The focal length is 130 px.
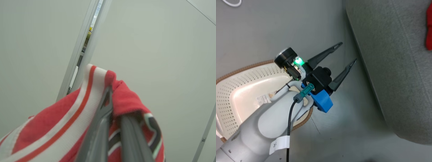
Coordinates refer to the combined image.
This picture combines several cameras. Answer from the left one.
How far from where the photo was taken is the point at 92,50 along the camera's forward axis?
22.14 inches

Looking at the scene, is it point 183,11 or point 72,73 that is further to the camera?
point 183,11

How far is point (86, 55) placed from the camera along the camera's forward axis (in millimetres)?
557

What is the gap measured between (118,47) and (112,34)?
0.062 meters

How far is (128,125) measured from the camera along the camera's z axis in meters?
0.068

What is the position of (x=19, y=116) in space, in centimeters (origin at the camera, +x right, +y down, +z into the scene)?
(-33.6, 13.3, 49.7)

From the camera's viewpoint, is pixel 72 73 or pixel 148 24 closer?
pixel 72 73

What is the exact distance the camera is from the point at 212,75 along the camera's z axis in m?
0.875

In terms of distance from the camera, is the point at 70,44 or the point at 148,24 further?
the point at 148,24

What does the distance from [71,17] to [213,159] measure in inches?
51.26

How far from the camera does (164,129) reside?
2.591ft

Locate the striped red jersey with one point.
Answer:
[67, 121]

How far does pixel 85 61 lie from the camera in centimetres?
55.6

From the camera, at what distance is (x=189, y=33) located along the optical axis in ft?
2.386

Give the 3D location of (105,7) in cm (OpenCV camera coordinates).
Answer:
(-1.1, -31.2, 55.0)

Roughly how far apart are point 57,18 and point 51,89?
0.903 feet

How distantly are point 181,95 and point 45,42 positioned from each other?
2.629 feet

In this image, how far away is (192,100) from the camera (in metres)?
0.840
